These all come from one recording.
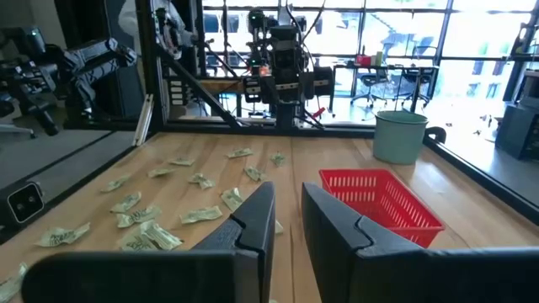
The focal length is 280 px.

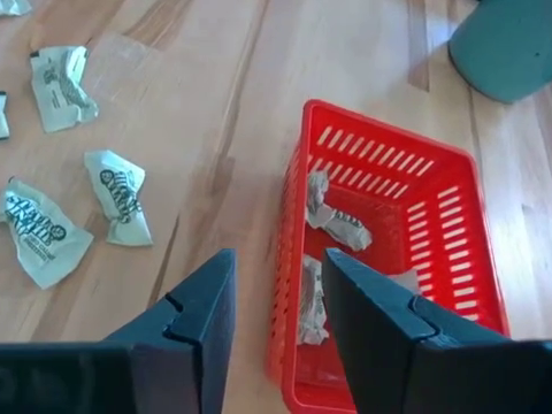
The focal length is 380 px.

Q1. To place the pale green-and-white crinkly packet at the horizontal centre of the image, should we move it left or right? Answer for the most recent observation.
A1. right

